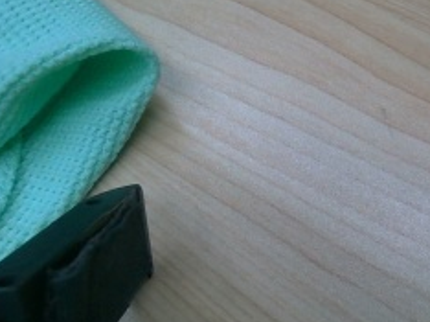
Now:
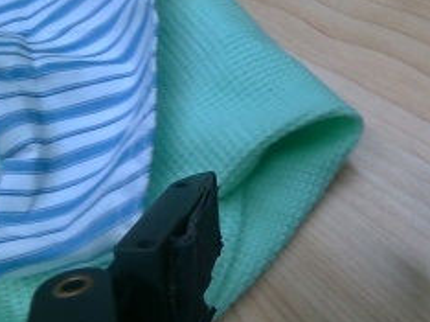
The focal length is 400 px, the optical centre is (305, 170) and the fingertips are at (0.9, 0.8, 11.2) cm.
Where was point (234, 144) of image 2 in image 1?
out of view
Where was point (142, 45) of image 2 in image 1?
out of view
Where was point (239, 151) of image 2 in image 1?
out of view
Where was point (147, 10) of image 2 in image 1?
out of view
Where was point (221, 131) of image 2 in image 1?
out of view
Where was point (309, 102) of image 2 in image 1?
[82, 35]
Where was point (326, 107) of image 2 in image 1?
[97, 38]
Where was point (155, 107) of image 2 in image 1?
out of view
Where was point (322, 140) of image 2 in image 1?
[112, 85]
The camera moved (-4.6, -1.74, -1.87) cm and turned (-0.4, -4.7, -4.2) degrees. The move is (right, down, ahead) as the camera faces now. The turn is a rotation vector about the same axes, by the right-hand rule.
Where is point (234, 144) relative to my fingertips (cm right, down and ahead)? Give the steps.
Match in image 1: out of view, so can't triangulate
Depth ~ 11.9 cm
Right of the camera = (x - centre x) * depth / focal length = (234 - 305) * 11.9 / 400 = -2.1 cm
Down from the camera = (y - centre y) * depth / focal length = (144 - 170) * 11.9 / 400 = -0.8 cm
Offset = (right, down, depth) - fingertips = (-2.1, -0.8, 11.9) - (0.9, 0.8, 11.2) = (-3.0, -1.6, 0.7) cm
Between the fingers? maybe
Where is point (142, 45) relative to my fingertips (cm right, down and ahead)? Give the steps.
Match in image 1: out of view, so can't triangulate
Depth ~ 13.3 cm
Right of the camera = (x - centre x) * depth / focal length = (142 - 305) * 13.3 / 400 = -5.4 cm
Down from the camera = (y - centre y) * depth / focal length = (45 - 170) * 13.3 / 400 = -4.2 cm
Offset = (right, down, depth) - fingertips = (-5.4, -4.2, 13.3) - (0.9, 0.8, 11.2) = (-6.3, -5.0, 2.1) cm
Between the fingers? no
